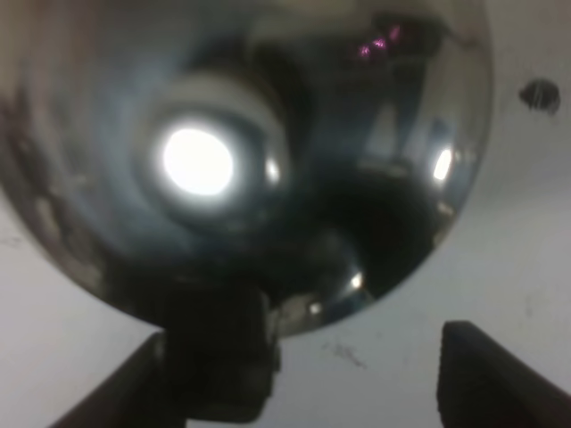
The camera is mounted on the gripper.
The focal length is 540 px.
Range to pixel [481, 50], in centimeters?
15.6
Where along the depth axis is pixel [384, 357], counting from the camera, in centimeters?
19.1
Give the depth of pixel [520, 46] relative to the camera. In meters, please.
0.160
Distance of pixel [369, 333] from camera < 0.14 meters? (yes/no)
No
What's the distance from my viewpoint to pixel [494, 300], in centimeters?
18.6
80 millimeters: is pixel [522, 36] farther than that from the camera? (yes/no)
Yes
